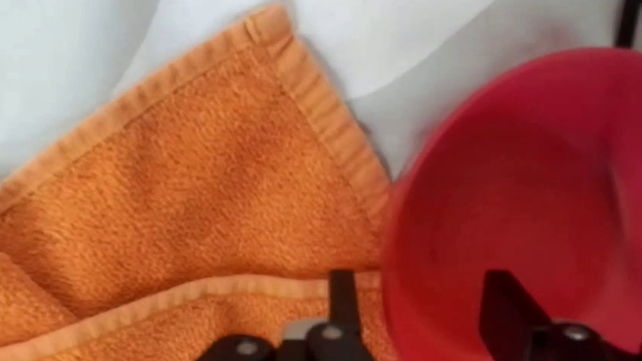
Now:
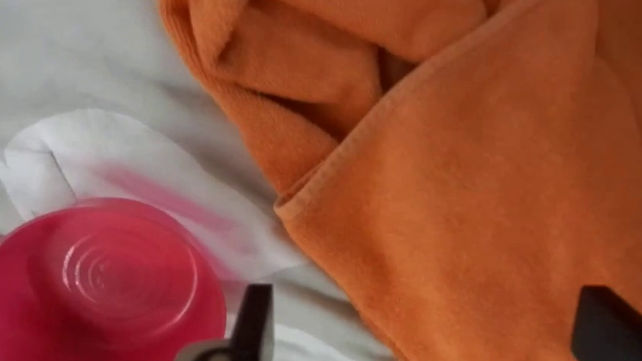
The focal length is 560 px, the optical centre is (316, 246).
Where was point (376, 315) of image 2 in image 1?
out of view
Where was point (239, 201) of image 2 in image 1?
out of view
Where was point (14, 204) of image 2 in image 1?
out of view
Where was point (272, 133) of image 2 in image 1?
out of view
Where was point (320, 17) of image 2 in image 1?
out of view
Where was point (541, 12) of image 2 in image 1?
out of view
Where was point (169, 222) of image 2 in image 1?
out of view
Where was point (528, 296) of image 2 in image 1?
out of view
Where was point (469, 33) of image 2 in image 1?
out of view
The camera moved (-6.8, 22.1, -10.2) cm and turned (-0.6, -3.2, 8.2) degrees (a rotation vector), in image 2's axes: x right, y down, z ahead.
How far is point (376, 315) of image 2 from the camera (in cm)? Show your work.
Match in image 1: out of view, so can't triangulate
Estimated depth ~ 32.9 cm
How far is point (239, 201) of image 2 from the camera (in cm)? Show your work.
Match in image 1: out of view, so can't triangulate
Estimated depth ~ 31.4 cm
